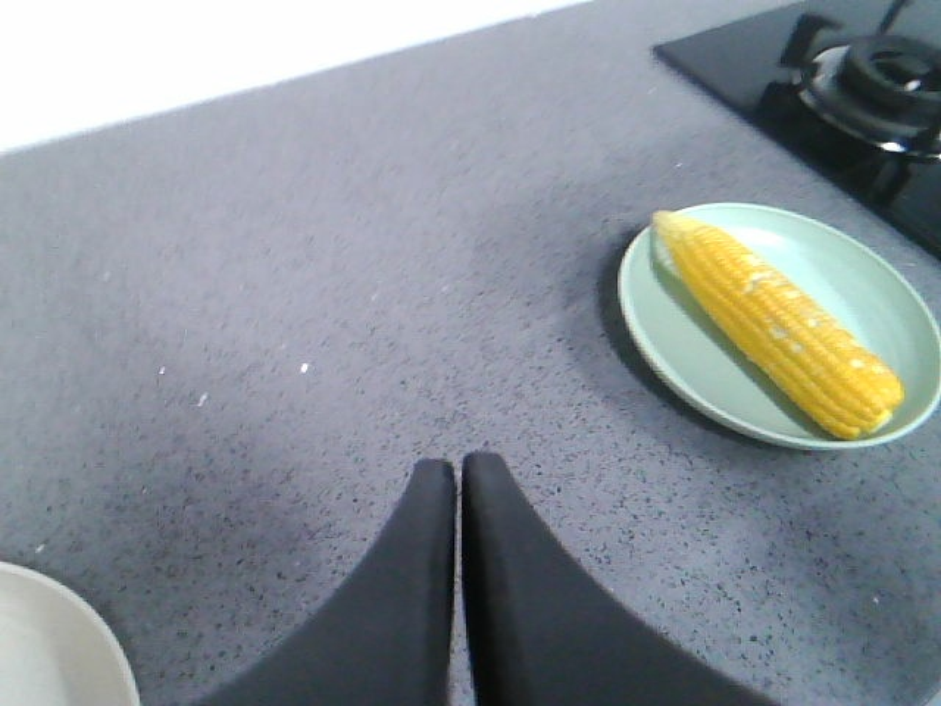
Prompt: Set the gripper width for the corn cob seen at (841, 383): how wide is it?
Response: Approx. 4.8 centimeters.

